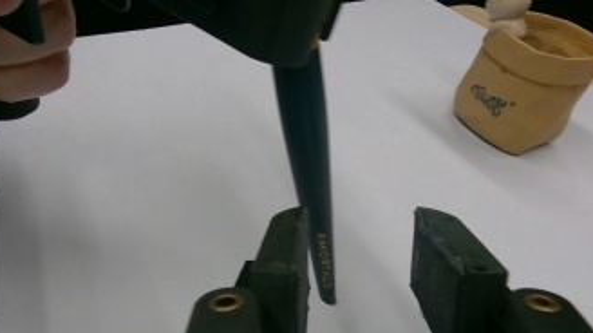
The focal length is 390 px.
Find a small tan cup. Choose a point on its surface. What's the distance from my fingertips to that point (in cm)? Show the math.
Where the fingertips would meet: pixel (359, 239), depth ≈ 11.2 cm
Small tan cup: pixel (527, 78), depth ≈ 25.7 cm
Ahead = object depth - fingertip depth = 25.7 - 11.2 = 14.5 cm
Right of the fingertips ≈ 12.2 cm
Down from the fingertips ≈ -9.7 cm
Distance = sqrt(ahead^2 + right^2 + down^2) = sqrt(14.5^2 + 12.2^2 + (-9.7)^2) = 21.3 cm
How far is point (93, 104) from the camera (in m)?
0.31
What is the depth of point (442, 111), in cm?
33.1
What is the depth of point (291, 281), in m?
0.07
